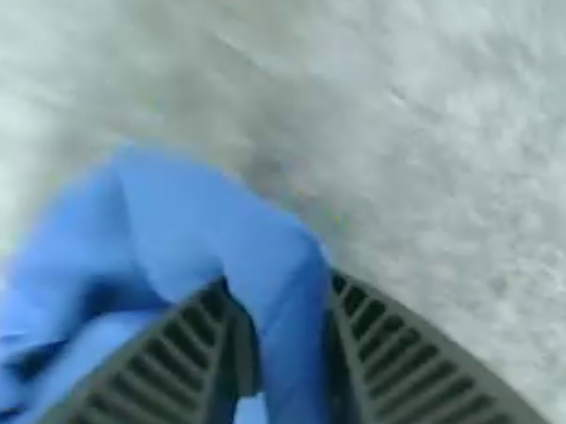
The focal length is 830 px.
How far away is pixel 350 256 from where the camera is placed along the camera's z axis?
0.239 m

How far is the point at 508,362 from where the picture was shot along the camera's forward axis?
0.236m

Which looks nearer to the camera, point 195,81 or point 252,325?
point 252,325

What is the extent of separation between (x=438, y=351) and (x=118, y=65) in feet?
0.522

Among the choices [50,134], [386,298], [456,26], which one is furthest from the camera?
[50,134]

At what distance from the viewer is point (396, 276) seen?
0.778 ft

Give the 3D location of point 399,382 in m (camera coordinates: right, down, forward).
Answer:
(0.015, 0.021, 0.105)

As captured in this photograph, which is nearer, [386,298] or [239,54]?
[386,298]

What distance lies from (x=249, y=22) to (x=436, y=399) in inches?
6.07

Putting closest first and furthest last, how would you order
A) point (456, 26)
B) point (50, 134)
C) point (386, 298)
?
point (386, 298) < point (456, 26) < point (50, 134)

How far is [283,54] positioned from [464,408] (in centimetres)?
15.1

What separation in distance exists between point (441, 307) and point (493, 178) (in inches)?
1.56

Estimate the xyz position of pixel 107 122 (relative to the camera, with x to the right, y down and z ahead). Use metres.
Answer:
(-0.051, -0.026, 0.244)

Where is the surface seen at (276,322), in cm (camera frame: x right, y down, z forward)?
(-0.1, 1.6, 12.2)

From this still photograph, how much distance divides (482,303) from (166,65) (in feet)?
0.370

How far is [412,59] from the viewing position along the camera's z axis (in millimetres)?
226

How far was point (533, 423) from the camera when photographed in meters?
0.093

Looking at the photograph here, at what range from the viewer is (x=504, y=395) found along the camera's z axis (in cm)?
9.8

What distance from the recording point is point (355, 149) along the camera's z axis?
23.3 centimetres

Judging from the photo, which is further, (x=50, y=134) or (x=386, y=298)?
(x=50, y=134)

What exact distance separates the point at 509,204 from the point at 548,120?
26mm

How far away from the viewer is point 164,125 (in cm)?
24.1

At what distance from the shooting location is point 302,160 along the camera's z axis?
0.775 feet
